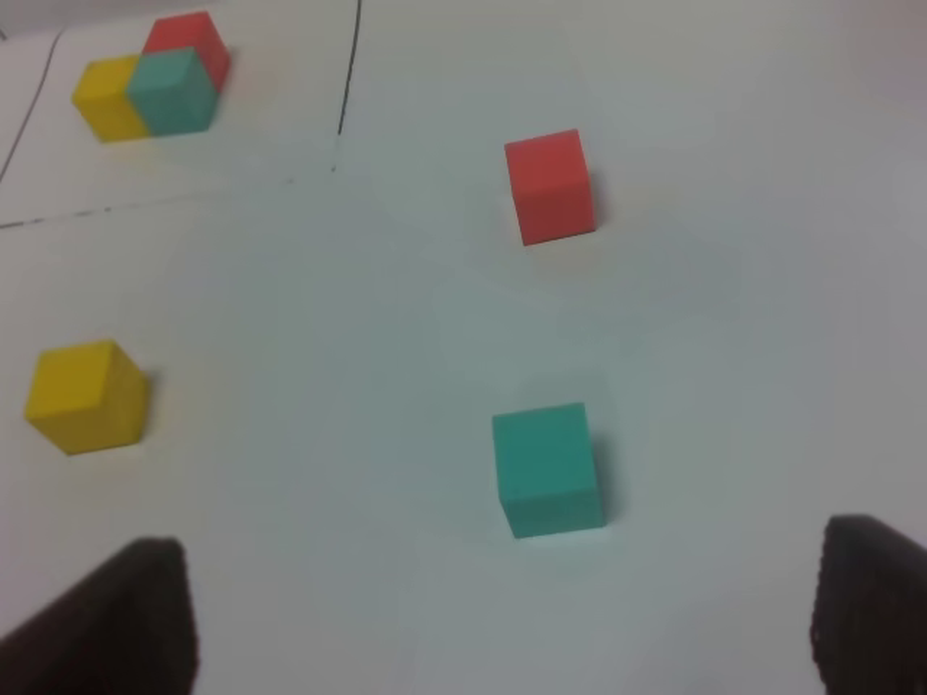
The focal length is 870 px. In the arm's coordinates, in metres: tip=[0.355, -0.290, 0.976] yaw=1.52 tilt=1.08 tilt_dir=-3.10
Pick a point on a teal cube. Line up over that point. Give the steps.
Teal cube: pixel (545, 464)
Spot straight below the gripper: below the image
Offset right in the image ≈ -0.003 m
Offset up in the image ≈ 0.134 m
Image right, in the arm's axes = (cos(yaw), sin(yaw)) = (cos(1.52), sin(1.52)) = (0.051, 0.999)
Image up, in the arm's axes = (-sin(yaw), cos(yaw)) = (-0.999, 0.051)
Move = offset right × image right + offset up × image up = -0.003 × (0.051, 0.999) + 0.134 × (-0.999, 0.051) = (-0.134, 0.004) m
New position = tip + move = (0.355, -0.290) + (-0.134, 0.004) = (0.221, -0.286) m
Length of the move = √((-0.134)² + 0.004²) = 0.134 m
Lined up before the move (within 0.02 m)? 0.134 ≥ 0.02, so no
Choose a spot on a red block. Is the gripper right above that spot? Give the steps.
Red block: pixel (548, 174)
Spot straight below the gripper: below the image
Offset right in the image ≈ 0.011 m
Offset up in the image ≈ 0.304 m
Image right, in the arm's axes = (cos(yaw), sin(yaw)) = (cos(1.52), sin(1.52)) = (0.051, 0.999)
Image up, in the arm's axes = (-sin(yaw), cos(yaw)) = (-0.999, 0.051)
Move = offset right × image right + offset up × image up = 0.011 × (0.051, 0.999) + 0.304 × (-0.999, 0.051) = (-0.303, 0.026) m
New position = tip + move = (0.355, -0.290) + (-0.303, 0.026) = (0.052, -0.264) m
Length of the move = √((-0.303)² + 0.026²) = 0.304 m
Lined up (within 0.02 m)? 0.304 ≥ 0.02, so no
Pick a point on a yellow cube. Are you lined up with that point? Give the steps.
Yellow cube: pixel (89, 398)
Spot straight below the gripper: below the image
Offset right in the image ≈ -0.213 m
Offset up in the image ≈ 0.191 m
Image right, in the arm's axes = (cos(yaw), sin(yaw)) = (cos(1.52), sin(1.52)) = (0.051, 0.999)
Image up, in the arm's axes = (-sin(yaw), cos(yaw)) = (-0.999, 0.051)
Move = offset right × image right + offset up × image up = -0.213 × (0.051, 0.999) + 0.191 × (-0.999, 0.051) = (-0.202, -0.203) m
New position = tip + move = (0.355, -0.290) + (-0.202, -0.203) = (0.153, -0.493) m
Length of the move = √((-0.202)² + (-0.203)²) = 0.286 m
Lined up (within 0.02 m)? 0.286 ≥ 0.02, so no
